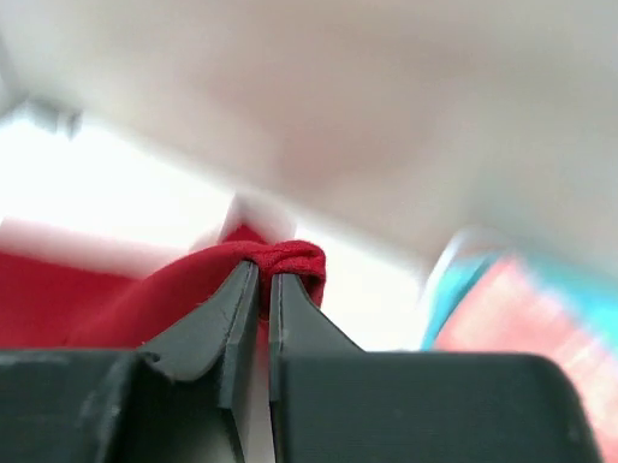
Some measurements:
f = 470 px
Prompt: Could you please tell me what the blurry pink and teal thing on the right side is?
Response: It is too blurred to name for certain, but it looks like soft pink material next to something teal.

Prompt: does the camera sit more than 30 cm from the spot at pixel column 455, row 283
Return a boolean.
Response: True

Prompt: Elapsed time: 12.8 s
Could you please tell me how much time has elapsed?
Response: The elapsed time is 12.8 seconds.

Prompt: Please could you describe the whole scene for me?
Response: Two dark gripper jaws at the bottom of the view pinch a fold of dark red fabric that stretches off to the left. Behind them is a bright white area with a blurred greyish-beige area above it. A blurry pink and teal item is visible on the right.

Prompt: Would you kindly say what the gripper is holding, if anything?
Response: The gripper is pinching a piece of dark red fabric between its jaws.

